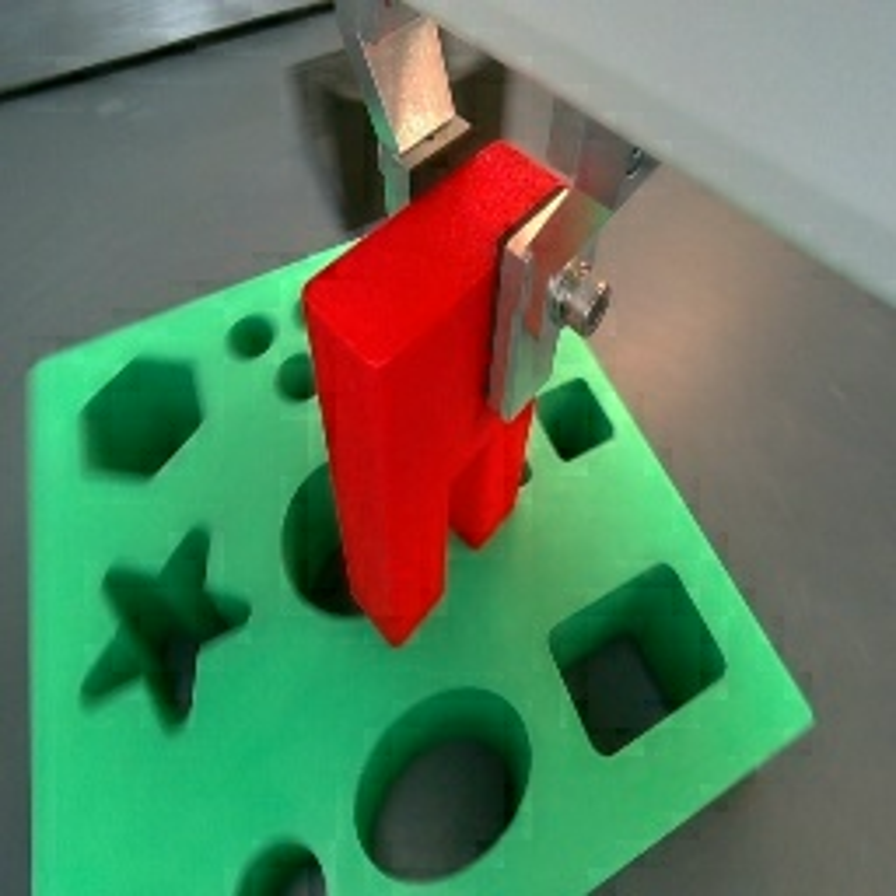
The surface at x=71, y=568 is 49 millimetres above the table.
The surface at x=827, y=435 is 0 millimetres above the table.
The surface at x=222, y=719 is 49 millimetres above the table.
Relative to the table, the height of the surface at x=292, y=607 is 49 millimetres.
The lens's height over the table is 228 millimetres.
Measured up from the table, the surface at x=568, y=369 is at 49 millimetres.
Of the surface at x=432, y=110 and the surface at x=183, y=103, the surface at x=432, y=110 is higher.
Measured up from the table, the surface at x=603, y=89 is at 191 millimetres.
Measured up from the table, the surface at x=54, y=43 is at 17 millimetres.
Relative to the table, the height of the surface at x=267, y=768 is 49 millimetres.
